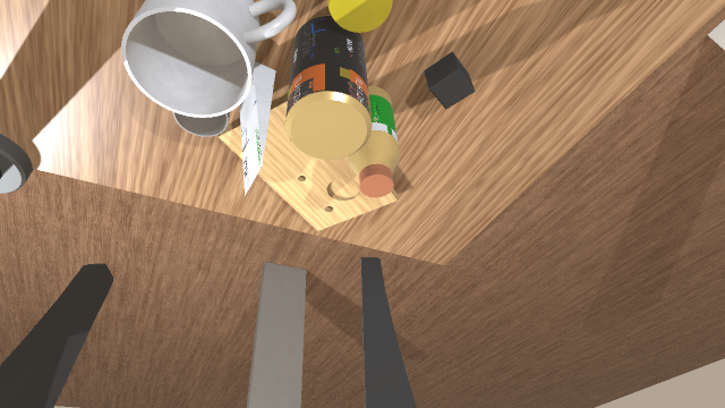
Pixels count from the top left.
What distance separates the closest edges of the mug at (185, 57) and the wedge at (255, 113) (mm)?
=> 7
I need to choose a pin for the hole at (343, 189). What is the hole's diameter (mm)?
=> 42
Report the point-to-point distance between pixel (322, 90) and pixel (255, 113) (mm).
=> 94
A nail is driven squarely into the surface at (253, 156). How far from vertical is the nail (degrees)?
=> 80
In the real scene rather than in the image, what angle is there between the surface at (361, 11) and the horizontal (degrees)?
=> 0
